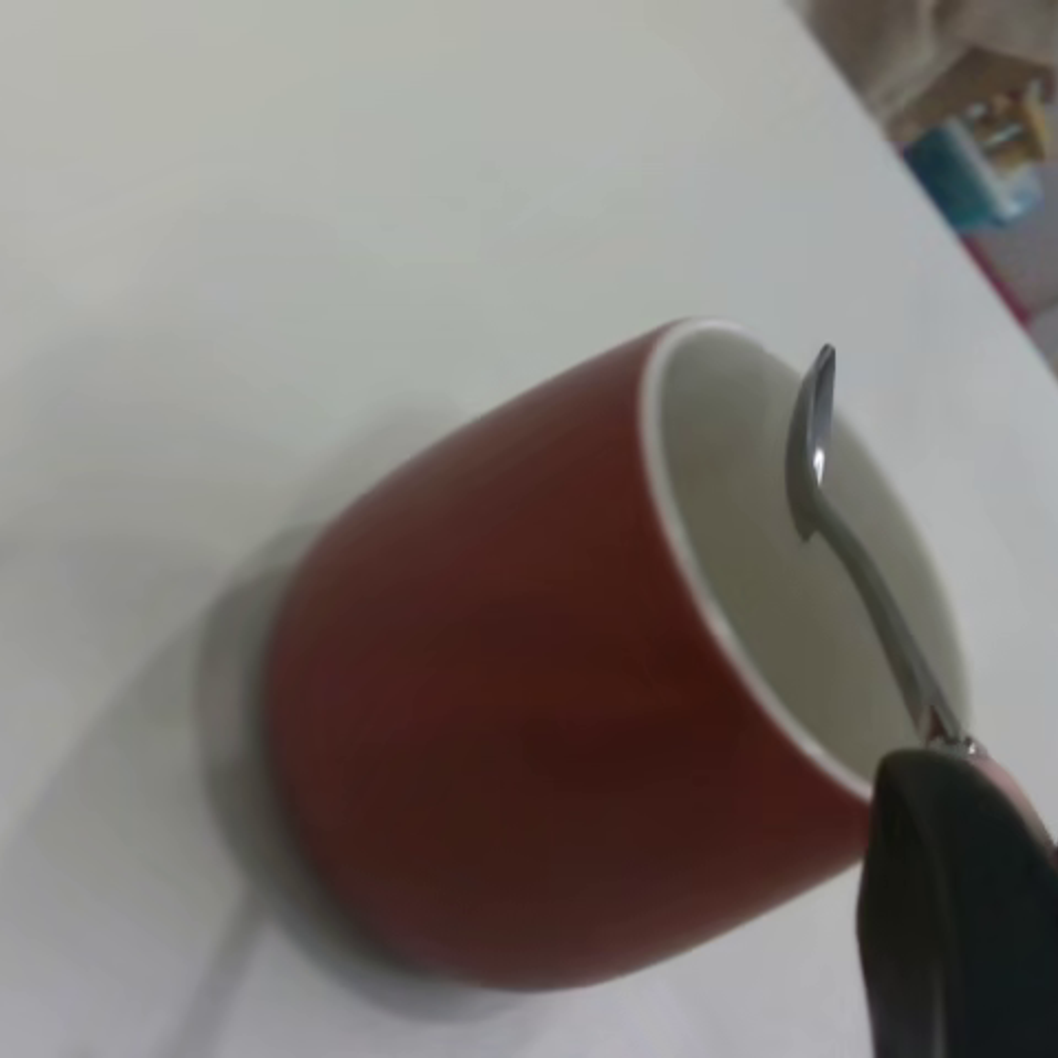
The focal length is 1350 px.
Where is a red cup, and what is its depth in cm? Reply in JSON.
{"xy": [585, 715], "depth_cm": 17.6}
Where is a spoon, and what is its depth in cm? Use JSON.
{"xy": [805, 457], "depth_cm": 22.4}
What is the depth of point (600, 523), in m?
0.17
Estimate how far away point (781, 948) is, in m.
0.31
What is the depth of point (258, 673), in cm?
23.2
